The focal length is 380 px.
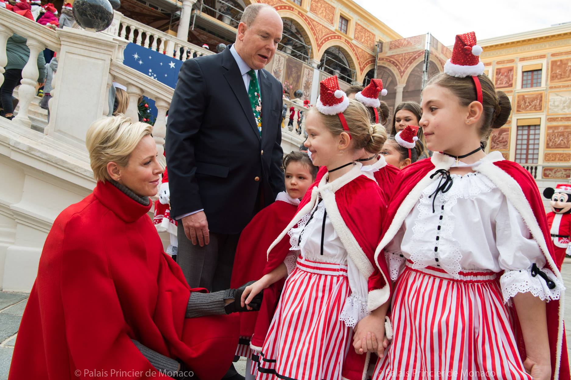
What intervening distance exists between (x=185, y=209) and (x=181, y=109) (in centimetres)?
57

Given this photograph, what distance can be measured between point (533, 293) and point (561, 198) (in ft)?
21.3

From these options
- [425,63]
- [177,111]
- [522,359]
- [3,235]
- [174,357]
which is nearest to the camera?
[522,359]

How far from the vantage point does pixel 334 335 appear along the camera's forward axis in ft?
5.17

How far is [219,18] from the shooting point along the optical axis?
18848 mm

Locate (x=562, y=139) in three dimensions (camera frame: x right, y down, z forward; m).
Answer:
(16.27, -2.95, 22.44)

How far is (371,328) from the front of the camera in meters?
1.49

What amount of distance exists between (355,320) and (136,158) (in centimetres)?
119

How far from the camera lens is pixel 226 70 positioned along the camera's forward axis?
2297mm

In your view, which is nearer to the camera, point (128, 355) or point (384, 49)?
point (128, 355)

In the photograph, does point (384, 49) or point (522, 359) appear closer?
point (522, 359)

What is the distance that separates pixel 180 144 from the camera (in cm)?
212

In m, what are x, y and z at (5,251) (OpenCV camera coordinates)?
(-2.39, 0.53, 3.30)

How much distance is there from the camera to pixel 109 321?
149 centimetres

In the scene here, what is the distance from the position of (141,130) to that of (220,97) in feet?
2.00

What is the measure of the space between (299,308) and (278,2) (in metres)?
19.9

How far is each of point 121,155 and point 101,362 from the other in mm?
839

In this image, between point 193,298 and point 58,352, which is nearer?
point 58,352

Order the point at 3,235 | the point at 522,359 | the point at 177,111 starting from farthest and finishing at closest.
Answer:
the point at 3,235 → the point at 177,111 → the point at 522,359

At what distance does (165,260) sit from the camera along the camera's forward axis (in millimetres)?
1932

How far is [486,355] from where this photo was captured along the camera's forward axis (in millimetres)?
1289

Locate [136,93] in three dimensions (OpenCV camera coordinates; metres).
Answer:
(-1.54, -1.00, 3.97)

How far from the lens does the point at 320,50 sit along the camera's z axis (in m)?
20.7
